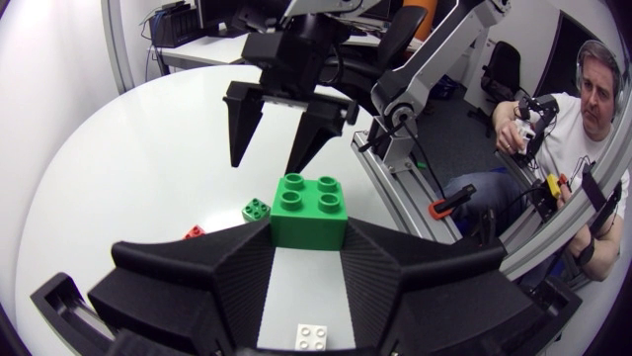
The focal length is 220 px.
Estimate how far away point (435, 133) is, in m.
1.780
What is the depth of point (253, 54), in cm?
17.6
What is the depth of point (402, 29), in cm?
95.9
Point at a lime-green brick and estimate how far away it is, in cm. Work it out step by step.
Pixel: (308, 214)
Edges: (272, 208), (346, 216)
Size in pixels = sqrt((346 - 272)^2 + (216 - 208)^2) = 74 px
True size: about 3.3 cm
Depth = focal length * true size / size in pixels = 220 * 3.3 / 74 = 9.8 cm
